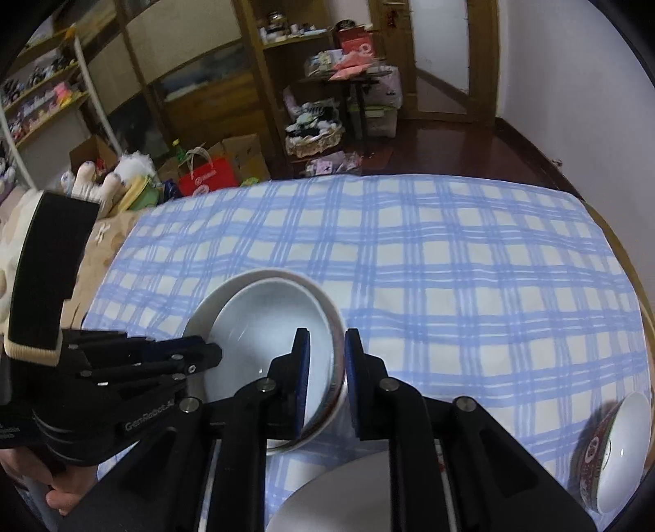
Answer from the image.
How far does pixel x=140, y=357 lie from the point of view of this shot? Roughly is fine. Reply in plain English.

The distance from the camera to pixel x=140, y=357 comes out to 0.13 m.

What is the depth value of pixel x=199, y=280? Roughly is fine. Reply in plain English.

Looking through the camera, pixel x=199, y=280 is about 0.29 m away.

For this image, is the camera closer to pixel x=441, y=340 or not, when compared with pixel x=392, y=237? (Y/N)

Y

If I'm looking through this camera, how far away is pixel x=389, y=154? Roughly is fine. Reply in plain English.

The camera is separated from pixel x=389, y=154 by 1.20 m.

